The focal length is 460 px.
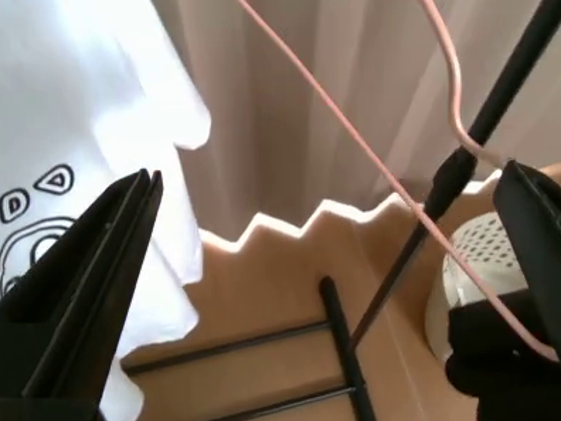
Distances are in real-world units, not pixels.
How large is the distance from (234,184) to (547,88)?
757mm

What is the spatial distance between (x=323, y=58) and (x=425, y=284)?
0.719 m

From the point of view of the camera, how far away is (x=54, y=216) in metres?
0.428

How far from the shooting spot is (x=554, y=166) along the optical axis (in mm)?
1443

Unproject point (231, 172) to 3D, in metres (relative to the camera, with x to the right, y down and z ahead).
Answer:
(-0.105, -0.083, 1.006)

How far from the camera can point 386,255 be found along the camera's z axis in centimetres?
130.7

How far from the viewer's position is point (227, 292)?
1.227 metres

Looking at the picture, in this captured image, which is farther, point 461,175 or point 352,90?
point 352,90

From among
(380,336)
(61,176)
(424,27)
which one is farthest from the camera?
(380,336)

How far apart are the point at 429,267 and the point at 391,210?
202 millimetres

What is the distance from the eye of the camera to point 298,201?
4.030 ft

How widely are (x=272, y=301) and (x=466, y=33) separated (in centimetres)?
77.3

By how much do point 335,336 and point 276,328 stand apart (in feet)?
0.487

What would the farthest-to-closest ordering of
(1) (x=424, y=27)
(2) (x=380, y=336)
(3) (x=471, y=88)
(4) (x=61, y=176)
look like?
(2) (x=380, y=336), (3) (x=471, y=88), (1) (x=424, y=27), (4) (x=61, y=176)

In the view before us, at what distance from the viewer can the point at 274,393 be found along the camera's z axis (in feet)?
3.637

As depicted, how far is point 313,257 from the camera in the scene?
1.291m

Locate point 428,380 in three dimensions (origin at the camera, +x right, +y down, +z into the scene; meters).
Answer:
(0.365, 0.419, 1.141)

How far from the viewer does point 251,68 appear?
824 millimetres

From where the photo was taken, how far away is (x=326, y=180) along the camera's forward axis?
1.221 metres

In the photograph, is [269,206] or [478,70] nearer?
[478,70]

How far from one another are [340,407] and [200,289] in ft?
1.490

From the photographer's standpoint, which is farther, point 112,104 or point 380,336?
point 380,336

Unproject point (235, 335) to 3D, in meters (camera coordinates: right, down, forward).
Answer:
(-0.112, 0.311, 1.173)
